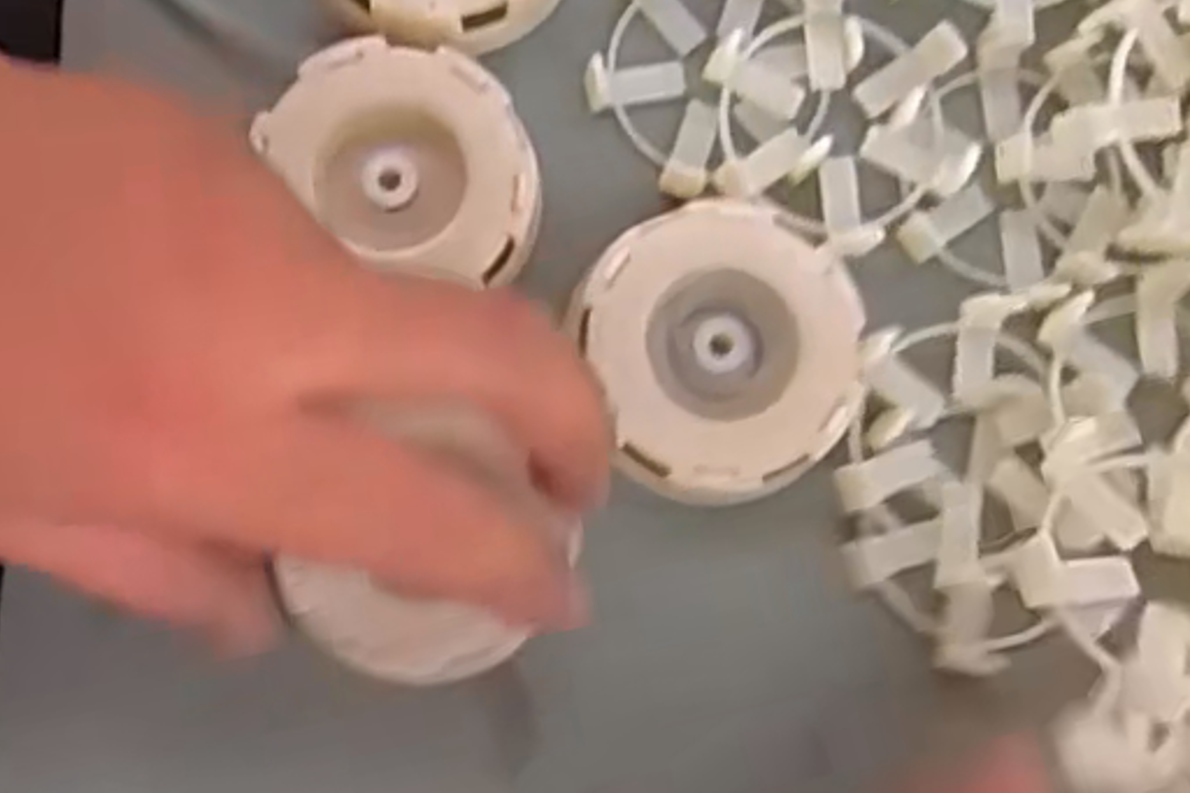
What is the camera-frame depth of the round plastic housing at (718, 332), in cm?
29.8
